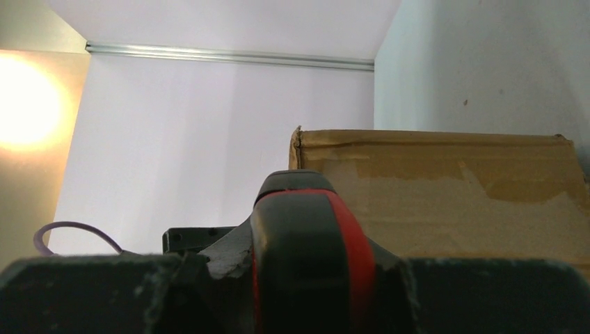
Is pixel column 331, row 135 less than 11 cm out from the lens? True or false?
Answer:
False
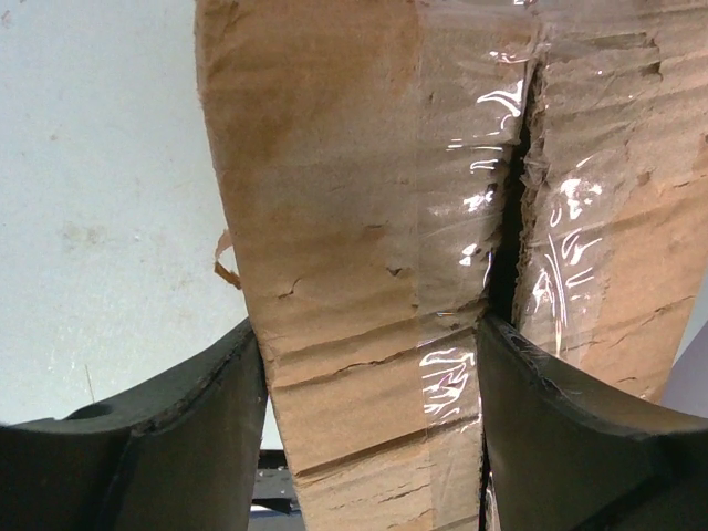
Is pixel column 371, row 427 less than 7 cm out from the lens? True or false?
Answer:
False
